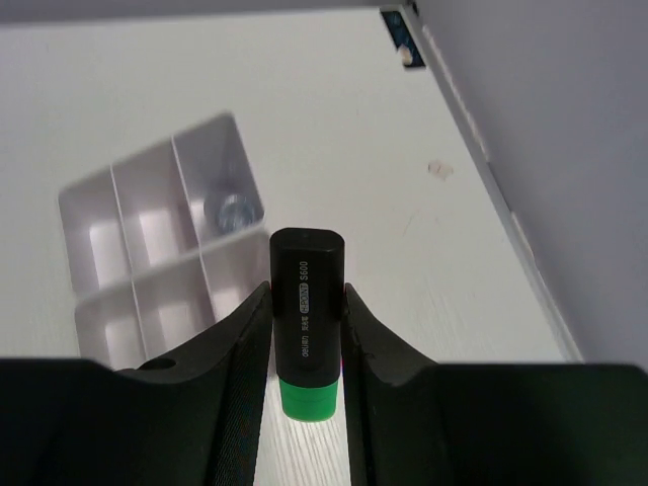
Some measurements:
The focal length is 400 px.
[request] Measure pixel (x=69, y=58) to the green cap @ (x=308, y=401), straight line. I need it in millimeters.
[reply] About 482 millimeters
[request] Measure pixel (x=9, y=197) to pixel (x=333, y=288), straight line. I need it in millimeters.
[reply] About 393 millimeters
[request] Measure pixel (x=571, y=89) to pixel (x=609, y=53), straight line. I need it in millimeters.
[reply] About 45 millimeters
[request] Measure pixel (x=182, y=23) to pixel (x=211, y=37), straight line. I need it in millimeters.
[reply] About 39 millimeters
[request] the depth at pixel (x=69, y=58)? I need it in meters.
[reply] About 0.439 meters
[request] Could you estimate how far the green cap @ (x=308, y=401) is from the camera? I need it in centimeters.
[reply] About 15.7 centimeters
